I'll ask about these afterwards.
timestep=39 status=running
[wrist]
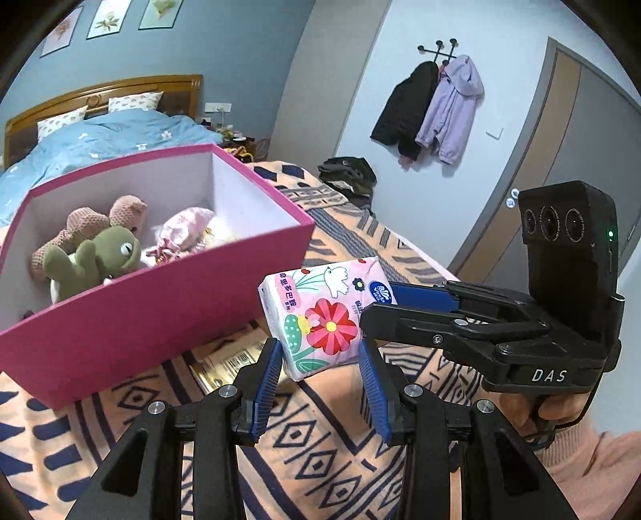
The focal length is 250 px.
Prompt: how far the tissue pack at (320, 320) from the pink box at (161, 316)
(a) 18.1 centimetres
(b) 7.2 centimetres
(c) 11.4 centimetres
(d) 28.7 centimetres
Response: c

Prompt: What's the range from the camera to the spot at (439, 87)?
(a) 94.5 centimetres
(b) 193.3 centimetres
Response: a

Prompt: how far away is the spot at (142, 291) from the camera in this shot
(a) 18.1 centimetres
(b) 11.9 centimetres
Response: b

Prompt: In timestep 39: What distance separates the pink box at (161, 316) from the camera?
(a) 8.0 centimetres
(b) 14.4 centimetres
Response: b

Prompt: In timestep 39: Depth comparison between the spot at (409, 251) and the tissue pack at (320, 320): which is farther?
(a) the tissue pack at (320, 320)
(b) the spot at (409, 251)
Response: b

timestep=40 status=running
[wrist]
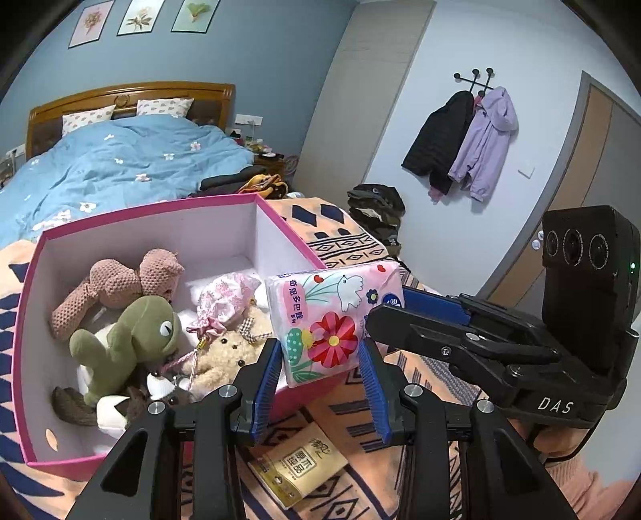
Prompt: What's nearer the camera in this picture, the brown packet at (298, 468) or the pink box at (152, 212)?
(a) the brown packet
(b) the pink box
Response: a

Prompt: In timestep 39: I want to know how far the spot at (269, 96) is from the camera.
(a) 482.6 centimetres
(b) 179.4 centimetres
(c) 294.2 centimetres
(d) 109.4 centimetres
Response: b

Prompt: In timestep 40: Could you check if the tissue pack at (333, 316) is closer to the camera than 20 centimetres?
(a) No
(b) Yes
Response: b

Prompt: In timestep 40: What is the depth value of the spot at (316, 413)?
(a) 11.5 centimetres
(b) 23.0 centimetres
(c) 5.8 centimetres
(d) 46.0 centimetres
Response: b

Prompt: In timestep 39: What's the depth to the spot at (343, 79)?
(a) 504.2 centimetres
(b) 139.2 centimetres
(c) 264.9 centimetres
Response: b

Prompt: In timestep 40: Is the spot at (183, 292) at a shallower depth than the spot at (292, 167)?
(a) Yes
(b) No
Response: a

